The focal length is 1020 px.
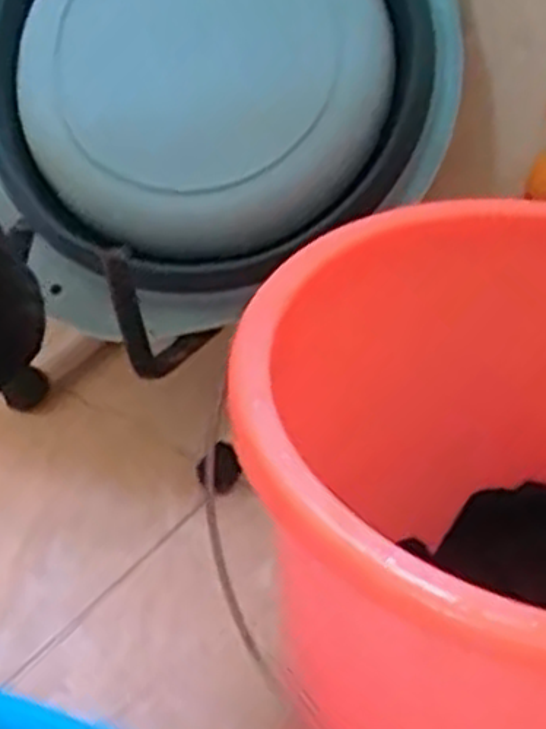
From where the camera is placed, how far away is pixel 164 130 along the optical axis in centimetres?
78.3

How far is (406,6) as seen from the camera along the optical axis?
0.75 metres

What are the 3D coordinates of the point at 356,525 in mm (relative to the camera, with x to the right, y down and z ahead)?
(31, 60, 377)

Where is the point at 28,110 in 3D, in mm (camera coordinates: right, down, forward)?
(-183, -188, 794)

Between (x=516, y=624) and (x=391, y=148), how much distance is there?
1.646ft

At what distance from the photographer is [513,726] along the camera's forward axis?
384 mm

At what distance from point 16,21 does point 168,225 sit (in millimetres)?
197

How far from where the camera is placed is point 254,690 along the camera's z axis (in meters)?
0.63

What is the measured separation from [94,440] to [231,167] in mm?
269

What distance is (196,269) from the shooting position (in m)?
0.75

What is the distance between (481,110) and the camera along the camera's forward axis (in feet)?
2.84

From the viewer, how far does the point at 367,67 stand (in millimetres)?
759

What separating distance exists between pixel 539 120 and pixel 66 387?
1.485 ft

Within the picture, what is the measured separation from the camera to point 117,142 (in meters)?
0.79

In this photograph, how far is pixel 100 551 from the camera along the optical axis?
0.75 metres

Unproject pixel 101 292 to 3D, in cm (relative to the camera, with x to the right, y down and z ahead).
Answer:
(-12.5, -5.1, 76.0)

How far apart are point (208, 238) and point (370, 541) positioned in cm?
42.1

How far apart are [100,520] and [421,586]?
470 mm
